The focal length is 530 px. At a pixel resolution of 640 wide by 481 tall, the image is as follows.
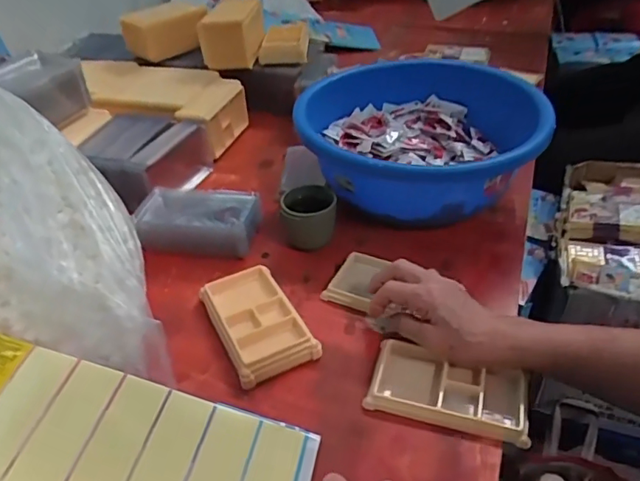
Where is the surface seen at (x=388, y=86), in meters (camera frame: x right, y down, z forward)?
(0.104, -0.231, 0.797)

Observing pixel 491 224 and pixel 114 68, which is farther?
pixel 114 68

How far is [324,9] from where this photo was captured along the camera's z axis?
5.076 ft

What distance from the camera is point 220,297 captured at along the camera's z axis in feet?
1.860

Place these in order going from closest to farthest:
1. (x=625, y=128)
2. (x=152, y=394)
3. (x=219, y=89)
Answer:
(x=152, y=394)
(x=219, y=89)
(x=625, y=128)

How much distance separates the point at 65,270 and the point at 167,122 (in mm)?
370

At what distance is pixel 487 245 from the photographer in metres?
0.644

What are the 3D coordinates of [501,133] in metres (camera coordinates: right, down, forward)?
(0.275, -0.163, 0.806)

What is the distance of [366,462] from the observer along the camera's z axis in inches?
17.04

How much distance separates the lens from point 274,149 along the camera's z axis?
0.884m

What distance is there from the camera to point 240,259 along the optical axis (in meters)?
0.642

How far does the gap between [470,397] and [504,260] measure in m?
0.204

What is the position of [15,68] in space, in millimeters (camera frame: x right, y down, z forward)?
(-452, -256, 788)

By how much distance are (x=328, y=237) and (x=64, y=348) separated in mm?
319

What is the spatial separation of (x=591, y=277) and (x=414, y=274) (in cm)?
42.0

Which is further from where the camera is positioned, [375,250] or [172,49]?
[172,49]

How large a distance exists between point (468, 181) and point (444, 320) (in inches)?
7.28

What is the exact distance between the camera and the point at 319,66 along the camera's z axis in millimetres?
969

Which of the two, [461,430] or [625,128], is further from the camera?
[625,128]

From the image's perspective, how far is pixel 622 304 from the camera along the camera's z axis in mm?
731

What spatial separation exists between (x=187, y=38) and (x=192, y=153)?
27.5 cm

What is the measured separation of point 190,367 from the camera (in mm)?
515

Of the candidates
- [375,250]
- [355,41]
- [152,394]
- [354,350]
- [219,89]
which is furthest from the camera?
[355,41]
